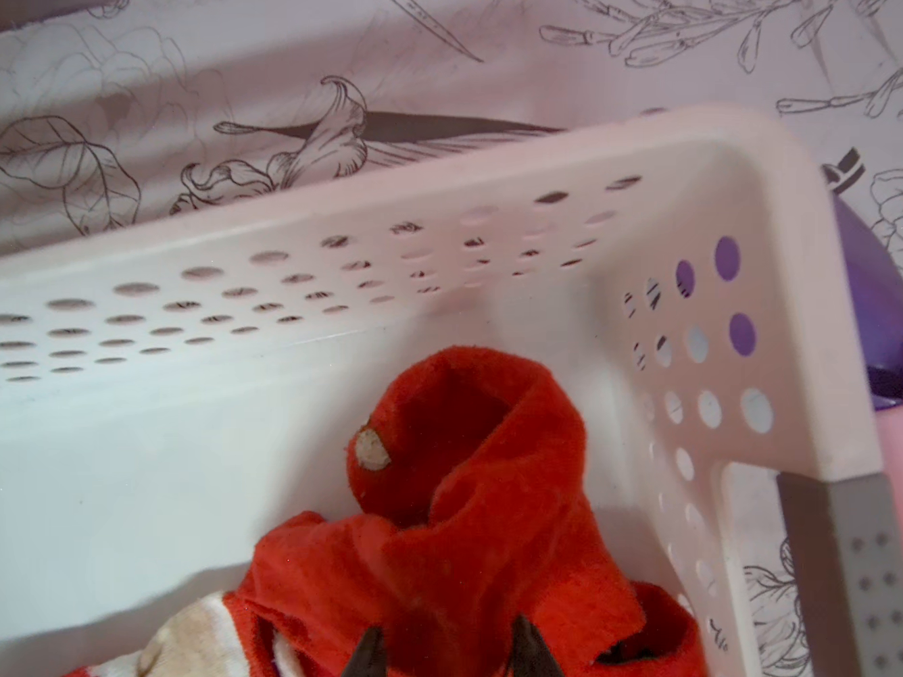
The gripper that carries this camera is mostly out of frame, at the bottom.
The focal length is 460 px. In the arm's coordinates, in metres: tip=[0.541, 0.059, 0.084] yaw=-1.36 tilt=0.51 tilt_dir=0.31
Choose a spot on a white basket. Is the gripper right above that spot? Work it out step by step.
White basket: at (301, 228)
Spot straight below the gripper: (460, 556)
Offset right in the picture ≈ -0.028 m
Offset up in the picture ≈ 0.079 m
Picture right, in the arm's axes = (cos(yaw), sin(yaw)) = (cos(-1.36), sin(-1.36)) = (0.209, -0.978)
Picture up, in the arm's axes = (-sin(yaw), cos(yaw)) = (0.978, 0.209)
Move = offset right × picture right + offset up × picture up = -0.028 × (0.209, -0.978) + 0.079 × (0.978, 0.209) = (0.071, 0.044) m
Target = tip + move = (0.541, 0.059) + (0.071, 0.044) = (0.612, 0.103) m
Distance to move = √(0.071² + 0.044²) = 0.084 m
Lined up (within 0.02 m)? 0.084 ≥ 0.02, so no
